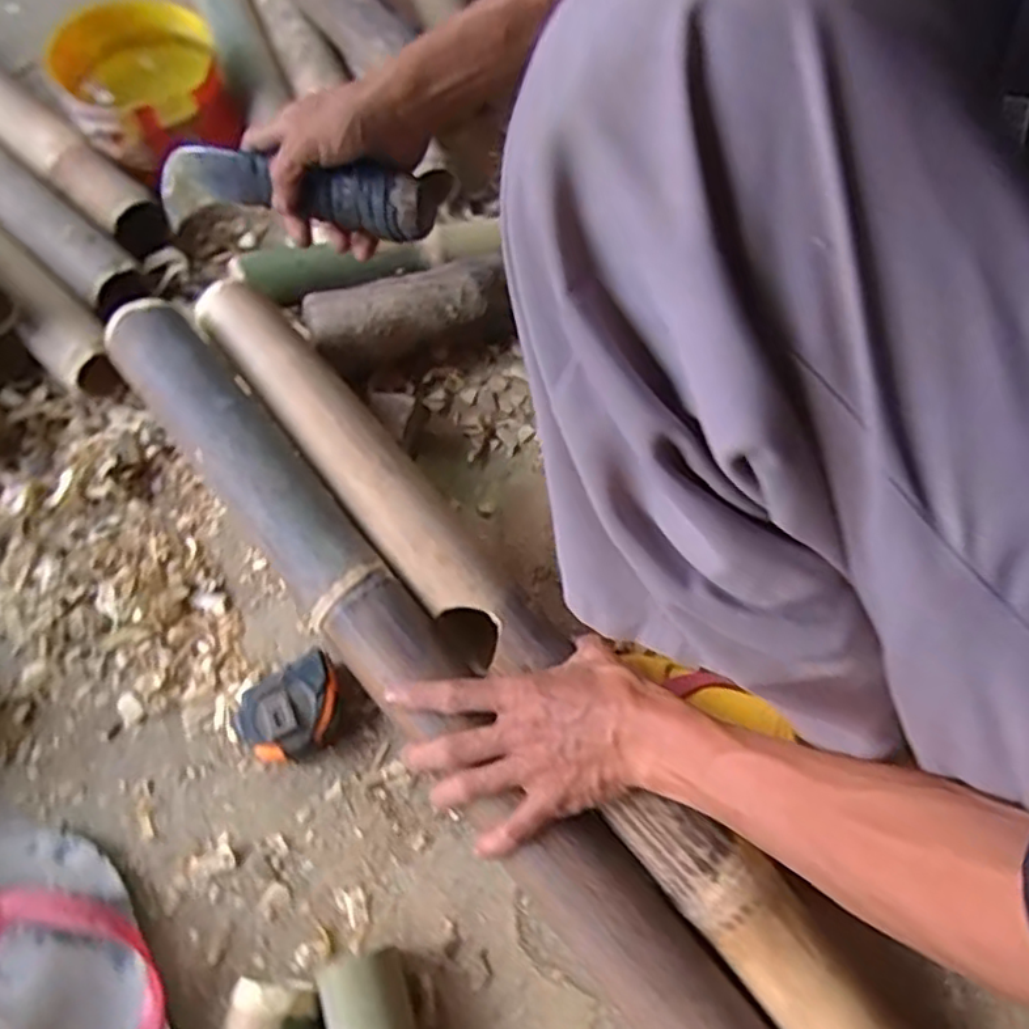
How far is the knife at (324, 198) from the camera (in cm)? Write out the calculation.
Opposite edges: (160, 184), (447, 198)
Actual span across the line of sight ≈ 18.6 cm
Apparent span = √((447 − 160)² + (198 − 184)²) = 287 px
Focal length ≈ 800 px
Distance from the camera = focal length × actual span / apparent span = 800 × 18.6 / 287 = 51.8 cm
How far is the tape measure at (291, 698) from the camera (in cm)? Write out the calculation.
Opposite edges: (238, 740), (337, 682)
Actual span across the line of sight ≈ 7.7 cm
Apparent span = √((337 − 238)² + (740 − 682)²) = 115 px
Distance from the camera = focal length × actual span / apparent span = 800 × 7.7 / 115 = 53.6 cm
